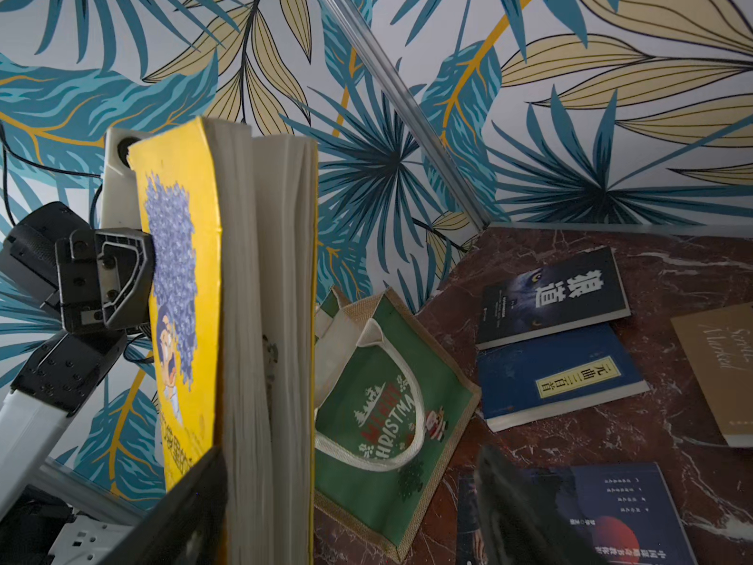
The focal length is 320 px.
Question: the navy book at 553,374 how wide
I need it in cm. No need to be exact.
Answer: 11 cm.

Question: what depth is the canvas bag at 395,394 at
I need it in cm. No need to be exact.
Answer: 44 cm.

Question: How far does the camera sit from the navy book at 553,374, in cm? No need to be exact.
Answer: 43 cm.

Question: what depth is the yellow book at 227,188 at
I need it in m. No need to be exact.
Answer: 0.10 m.

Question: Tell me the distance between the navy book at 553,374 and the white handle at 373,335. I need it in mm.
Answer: 256 mm.

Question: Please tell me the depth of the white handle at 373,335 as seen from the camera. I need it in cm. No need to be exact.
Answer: 40 cm.

